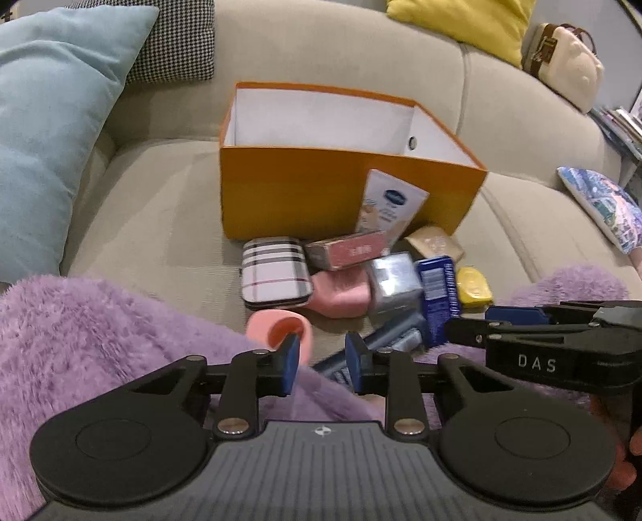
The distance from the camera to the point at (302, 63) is 0.436 m.
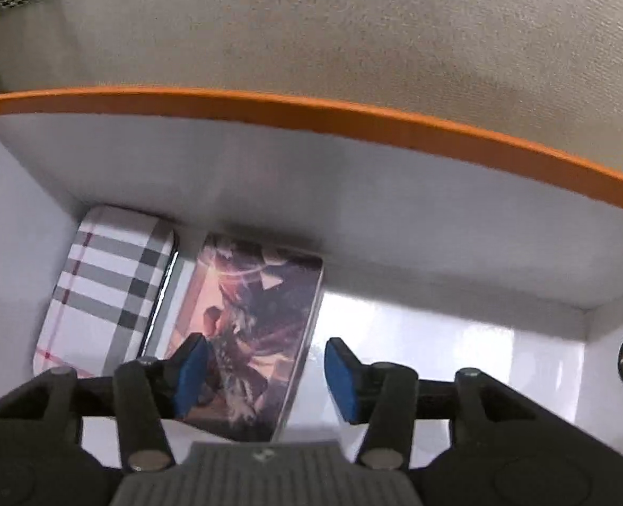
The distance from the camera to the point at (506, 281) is 0.157 m.
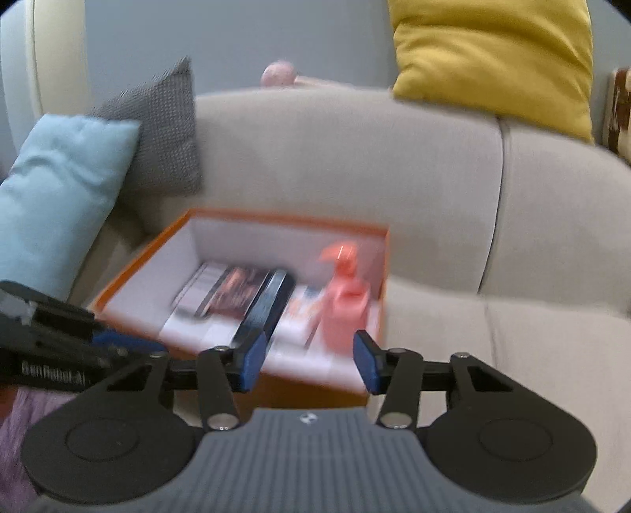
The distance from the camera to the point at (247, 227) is 0.404 m.
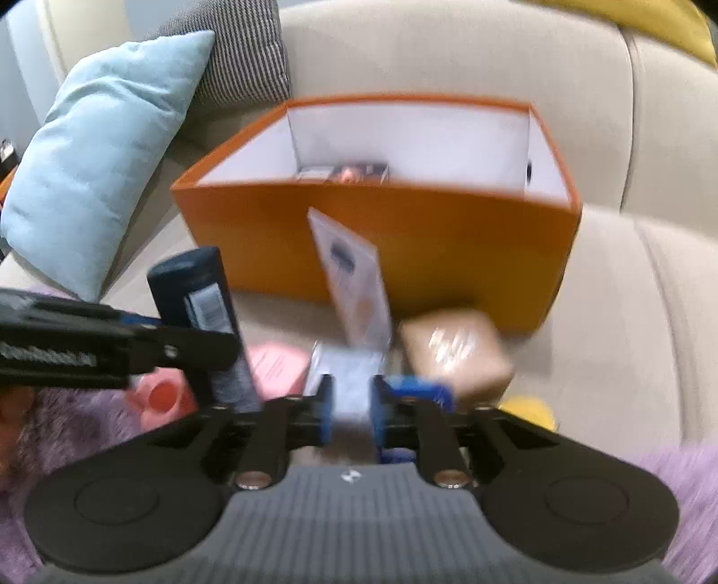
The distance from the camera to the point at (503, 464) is 0.060 m.
